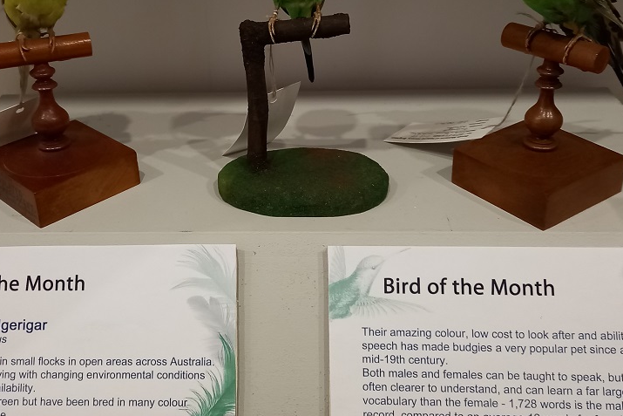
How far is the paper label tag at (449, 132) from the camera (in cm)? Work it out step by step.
Edges: (390, 135), (496, 128)
Physical span ≈ 14.0 cm
Span in the image = √((496 - 390)² + (135 - 128)²) = 106 px
Focal length ≈ 690 px
Depth = focal length × physical span / span in the image = 690 × 14.0 / 106 = 91.1 cm
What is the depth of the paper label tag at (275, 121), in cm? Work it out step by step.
Edges: (299, 81), (229, 156)
Physical span ≈ 13.0 cm
Span in the image = √((299 - 229)² + (156 - 81)²) = 103 px
Depth = focal length × physical span / span in the image = 690 × 13.0 / 103 = 87.1 cm
